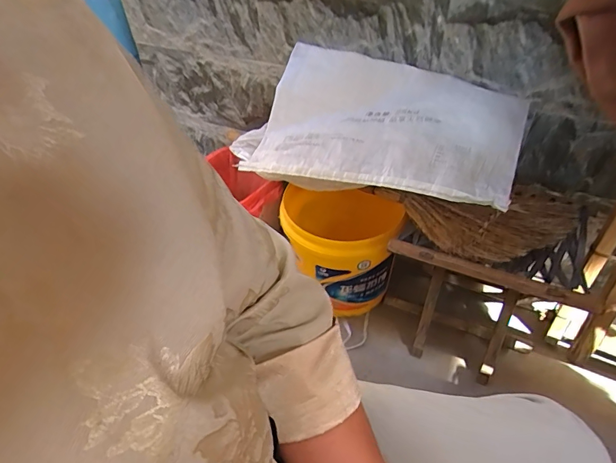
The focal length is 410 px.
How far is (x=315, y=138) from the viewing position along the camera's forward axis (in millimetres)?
780

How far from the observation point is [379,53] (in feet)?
2.82

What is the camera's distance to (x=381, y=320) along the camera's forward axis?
93.9cm

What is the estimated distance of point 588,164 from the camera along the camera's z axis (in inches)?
32.74

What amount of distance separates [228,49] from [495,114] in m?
0.64

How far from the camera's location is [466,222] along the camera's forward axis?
0.71 m

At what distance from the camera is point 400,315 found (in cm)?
93.4

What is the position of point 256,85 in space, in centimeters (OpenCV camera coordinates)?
(-12.9, -36.9, 103.8)

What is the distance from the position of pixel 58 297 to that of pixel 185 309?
0.151ft

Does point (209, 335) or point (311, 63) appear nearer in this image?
point (209, 335)

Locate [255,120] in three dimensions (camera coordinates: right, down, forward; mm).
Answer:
(-142, -298, 1111)

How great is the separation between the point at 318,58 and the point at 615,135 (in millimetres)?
598

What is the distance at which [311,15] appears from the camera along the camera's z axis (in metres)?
0.85

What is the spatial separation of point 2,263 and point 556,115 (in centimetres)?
90.4

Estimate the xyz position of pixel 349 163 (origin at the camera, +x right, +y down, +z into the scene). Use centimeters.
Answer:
(7.0, -11.5, 69.2)

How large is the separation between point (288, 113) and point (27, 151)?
0.77 m

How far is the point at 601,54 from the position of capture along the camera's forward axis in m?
0.58

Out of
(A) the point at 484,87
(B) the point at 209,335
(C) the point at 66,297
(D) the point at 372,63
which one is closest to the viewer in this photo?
(C) the point at 66,297

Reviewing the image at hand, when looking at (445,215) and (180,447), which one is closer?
(180,447)

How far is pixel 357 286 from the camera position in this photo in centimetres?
86.1

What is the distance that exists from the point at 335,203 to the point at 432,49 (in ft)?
1.28

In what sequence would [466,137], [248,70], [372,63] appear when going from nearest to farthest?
[466,137] < [372,63] < [248,70]

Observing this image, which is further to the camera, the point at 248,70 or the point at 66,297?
the point at 248,70
